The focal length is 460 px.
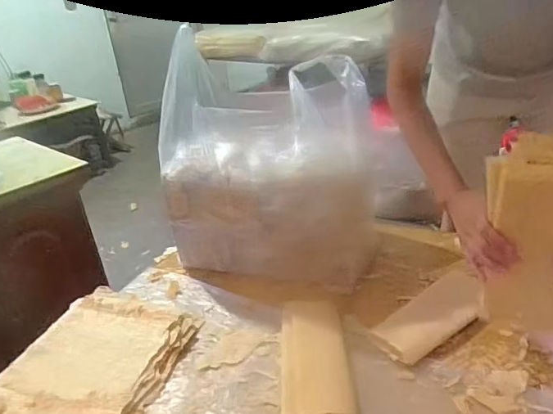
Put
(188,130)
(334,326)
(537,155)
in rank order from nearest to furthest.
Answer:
(537,155)
(334,326)
(188,130)

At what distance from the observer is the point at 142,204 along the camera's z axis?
2351 mm

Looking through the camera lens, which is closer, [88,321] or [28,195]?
[88,321]

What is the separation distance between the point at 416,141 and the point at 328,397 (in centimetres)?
48.3

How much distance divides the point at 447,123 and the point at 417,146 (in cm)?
24.4

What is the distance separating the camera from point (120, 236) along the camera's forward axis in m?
2.279

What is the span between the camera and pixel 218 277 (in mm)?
1048

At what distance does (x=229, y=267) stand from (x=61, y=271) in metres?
0.498

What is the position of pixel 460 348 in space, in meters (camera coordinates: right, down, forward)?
(0.315, 0.243, 0.788)

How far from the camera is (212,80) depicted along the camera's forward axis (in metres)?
0.909

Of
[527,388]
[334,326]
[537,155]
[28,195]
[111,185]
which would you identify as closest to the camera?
[537,155]

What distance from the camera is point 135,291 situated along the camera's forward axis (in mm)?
1023

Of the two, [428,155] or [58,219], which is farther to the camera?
[58,219]

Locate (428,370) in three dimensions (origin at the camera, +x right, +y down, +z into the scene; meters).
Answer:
(0.248, 0.268, 0.757)

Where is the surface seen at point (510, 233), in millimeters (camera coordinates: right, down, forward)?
(342, 39, 674)

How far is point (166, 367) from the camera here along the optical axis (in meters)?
0.805

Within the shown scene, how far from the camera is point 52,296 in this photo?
1.202 meters

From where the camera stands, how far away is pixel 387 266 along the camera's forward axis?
1013mm

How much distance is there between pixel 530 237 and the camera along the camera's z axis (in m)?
0.661

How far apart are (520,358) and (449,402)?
0.522ft

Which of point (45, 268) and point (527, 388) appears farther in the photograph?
point (45, 268)

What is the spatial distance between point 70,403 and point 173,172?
1.588 feet

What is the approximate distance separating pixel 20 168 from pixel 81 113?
35.21 inches
